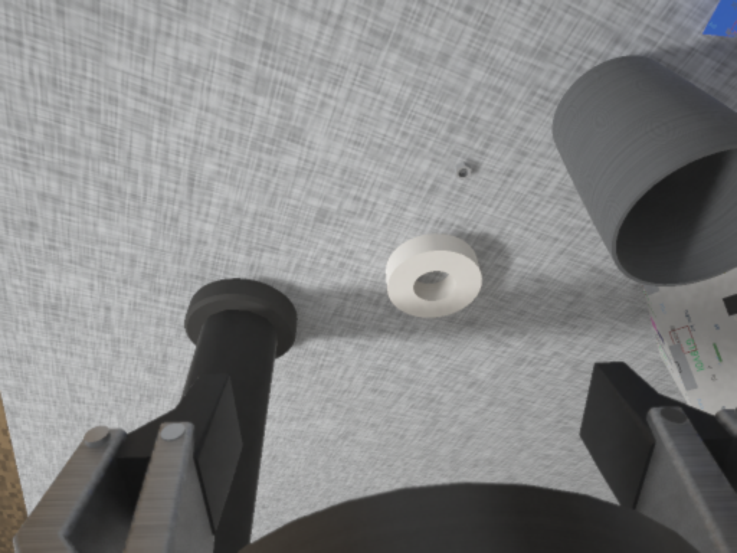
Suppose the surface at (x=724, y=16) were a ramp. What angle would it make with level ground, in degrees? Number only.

90

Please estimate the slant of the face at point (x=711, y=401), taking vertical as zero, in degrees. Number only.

60

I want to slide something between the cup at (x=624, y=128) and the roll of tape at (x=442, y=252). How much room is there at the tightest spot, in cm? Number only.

9

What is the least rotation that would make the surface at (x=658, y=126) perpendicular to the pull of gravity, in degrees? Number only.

88

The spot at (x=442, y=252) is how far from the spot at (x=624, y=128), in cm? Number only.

14

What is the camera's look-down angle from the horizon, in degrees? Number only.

46

